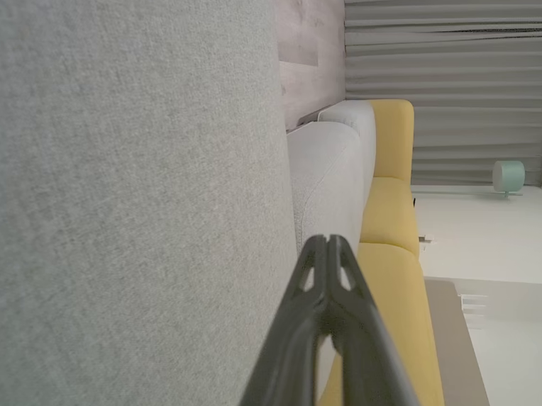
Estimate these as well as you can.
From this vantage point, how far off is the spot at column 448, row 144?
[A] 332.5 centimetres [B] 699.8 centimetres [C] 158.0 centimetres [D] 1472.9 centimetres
A
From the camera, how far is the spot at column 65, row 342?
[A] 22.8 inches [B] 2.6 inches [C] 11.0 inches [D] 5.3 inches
D
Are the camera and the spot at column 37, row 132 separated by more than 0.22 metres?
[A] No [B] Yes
A
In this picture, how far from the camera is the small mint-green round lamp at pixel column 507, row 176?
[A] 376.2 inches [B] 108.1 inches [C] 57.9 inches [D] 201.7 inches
B
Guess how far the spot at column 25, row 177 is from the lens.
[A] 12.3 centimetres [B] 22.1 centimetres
A
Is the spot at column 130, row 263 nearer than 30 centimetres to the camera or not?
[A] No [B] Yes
B
